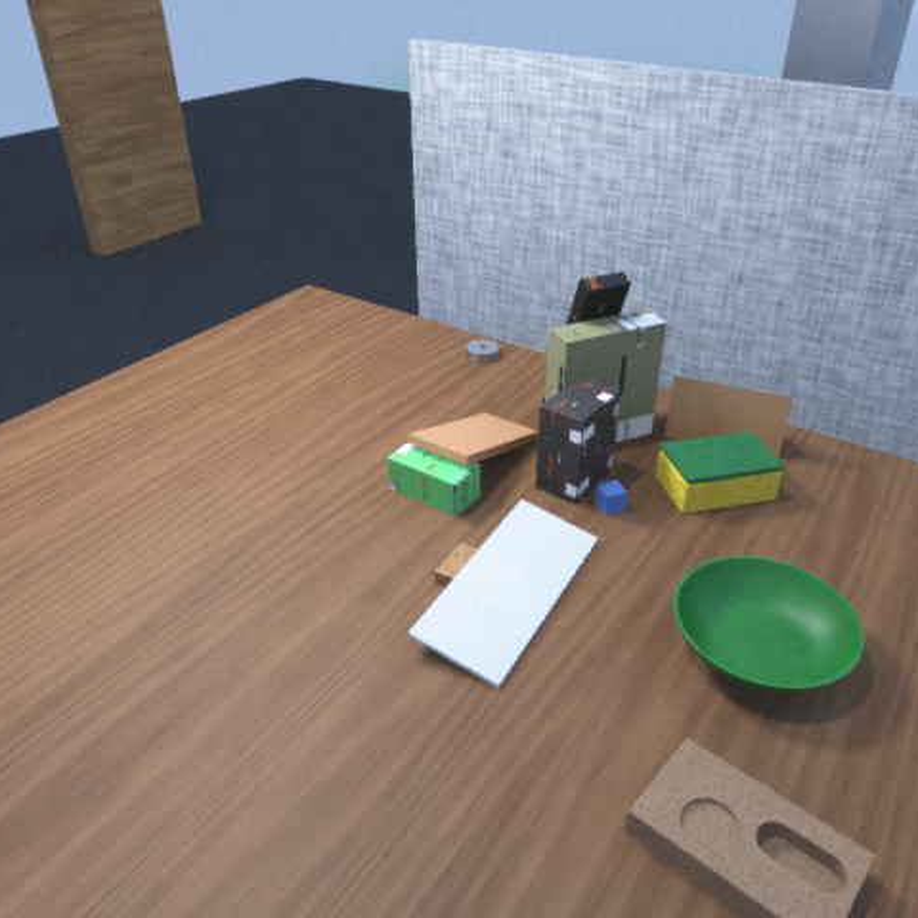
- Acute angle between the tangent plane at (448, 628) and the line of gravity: 79°
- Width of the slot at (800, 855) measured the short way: 2.3 centimetres
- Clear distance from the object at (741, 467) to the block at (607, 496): 4.6 centimetres
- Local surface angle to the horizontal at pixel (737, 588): 42°
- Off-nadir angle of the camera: 56°
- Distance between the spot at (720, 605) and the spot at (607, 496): 14.1 centimetres
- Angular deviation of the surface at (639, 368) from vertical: 0°
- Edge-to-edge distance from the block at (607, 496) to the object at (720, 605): 11.4 centimetres
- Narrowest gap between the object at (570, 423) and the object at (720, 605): 14.1 centimetres
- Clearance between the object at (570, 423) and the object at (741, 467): 4.2 centimetres
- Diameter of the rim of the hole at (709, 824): 3.3 centimetres
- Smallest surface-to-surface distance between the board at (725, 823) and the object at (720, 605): 5.5 centimetres
